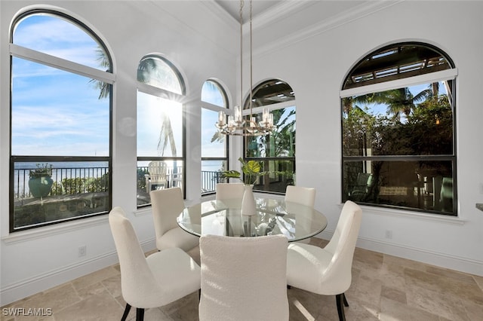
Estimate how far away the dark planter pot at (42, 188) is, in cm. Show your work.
Endpoints: (28, 184), (53, 184)
Real span: about 26.1 cm
Apparent span = 53 - 28 = 25 px
Focal length: about 210 px
Distance = focal length * real span / apparent span = 210 * 26.1 / 25 = 219.2 cm
